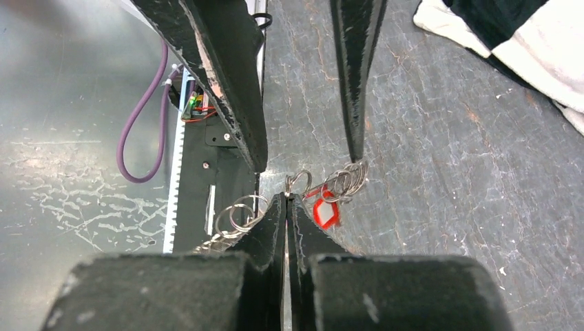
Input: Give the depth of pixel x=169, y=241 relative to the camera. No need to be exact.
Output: It's roughly 42 centimetres from the lens.
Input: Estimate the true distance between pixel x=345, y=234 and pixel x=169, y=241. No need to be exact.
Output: They're about 25 centimetres apart.
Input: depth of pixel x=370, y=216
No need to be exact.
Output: It's 43 centimetres away.
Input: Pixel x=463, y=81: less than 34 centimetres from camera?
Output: no
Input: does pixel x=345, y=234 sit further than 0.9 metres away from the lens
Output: no
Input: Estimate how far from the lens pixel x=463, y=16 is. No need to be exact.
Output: That's 48 centimetres.
